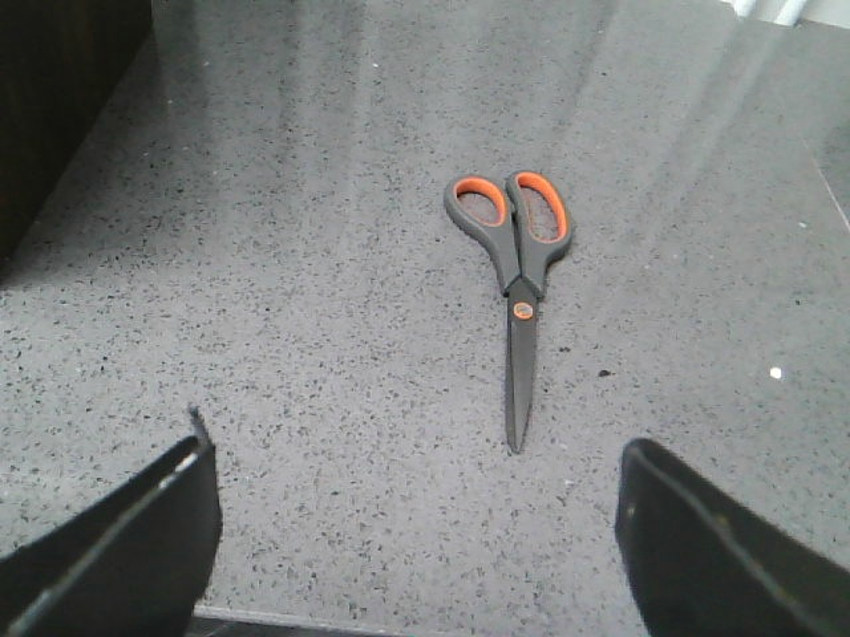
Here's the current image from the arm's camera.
[request] Determine how far the end effector tips are from the scissors. Answer in inches. A rough figure will do.
[reply] 11 in
